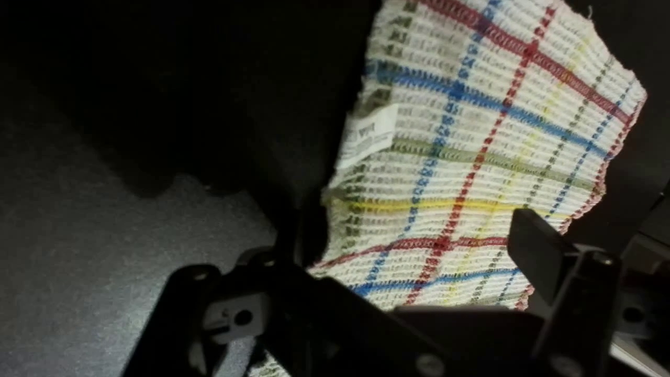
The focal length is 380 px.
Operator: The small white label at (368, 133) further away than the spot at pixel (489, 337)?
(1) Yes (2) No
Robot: 1
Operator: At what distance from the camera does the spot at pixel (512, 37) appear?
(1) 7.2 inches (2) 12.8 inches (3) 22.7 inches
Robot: 1
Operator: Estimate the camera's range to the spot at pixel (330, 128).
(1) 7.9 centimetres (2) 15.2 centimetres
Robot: 2
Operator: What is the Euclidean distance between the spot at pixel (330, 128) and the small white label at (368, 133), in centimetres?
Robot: 1.6 centimetres
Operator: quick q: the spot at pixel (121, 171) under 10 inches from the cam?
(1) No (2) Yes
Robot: 2
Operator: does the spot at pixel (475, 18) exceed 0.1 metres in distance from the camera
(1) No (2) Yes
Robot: 2
